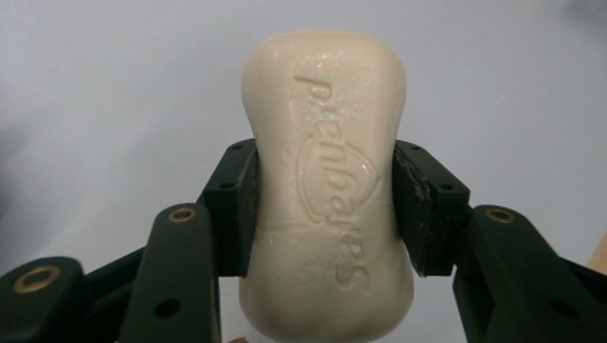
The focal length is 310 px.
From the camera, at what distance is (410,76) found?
20.9 centimetres

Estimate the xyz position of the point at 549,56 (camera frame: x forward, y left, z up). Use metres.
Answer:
(0.223, -0.180, 0.083)

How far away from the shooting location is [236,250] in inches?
2.95

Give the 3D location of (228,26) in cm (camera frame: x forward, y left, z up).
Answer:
(21.1, 5.0, 9.9)

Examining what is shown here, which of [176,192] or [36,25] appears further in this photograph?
[36,25]

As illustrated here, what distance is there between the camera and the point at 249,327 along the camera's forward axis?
0.527 feet

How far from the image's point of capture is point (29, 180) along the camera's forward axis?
0.175 m

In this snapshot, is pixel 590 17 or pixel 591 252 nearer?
pixel 591 252

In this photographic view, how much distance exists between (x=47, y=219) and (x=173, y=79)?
4.24 inches

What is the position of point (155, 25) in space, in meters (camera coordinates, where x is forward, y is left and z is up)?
(0.208, 0.099, 0.099)

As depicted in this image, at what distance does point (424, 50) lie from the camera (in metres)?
0.215

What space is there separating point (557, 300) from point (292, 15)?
21.6 centimetres

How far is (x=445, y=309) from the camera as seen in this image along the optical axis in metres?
0.170

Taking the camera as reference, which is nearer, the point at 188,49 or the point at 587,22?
the point at 188,49

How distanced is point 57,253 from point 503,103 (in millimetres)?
286

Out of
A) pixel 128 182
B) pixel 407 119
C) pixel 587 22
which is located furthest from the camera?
pixel 587 22

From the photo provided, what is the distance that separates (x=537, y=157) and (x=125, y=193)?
256 mm

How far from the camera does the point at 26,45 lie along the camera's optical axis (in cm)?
19.8

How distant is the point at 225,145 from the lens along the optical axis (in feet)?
0.616

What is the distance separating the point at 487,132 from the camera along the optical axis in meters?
0.202

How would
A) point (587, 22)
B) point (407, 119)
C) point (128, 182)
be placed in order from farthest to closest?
point (587, 22) > point (407, 119) > point (128, 182)

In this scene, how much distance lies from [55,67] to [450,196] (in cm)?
23.9

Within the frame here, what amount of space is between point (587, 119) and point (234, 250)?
0.847 ft
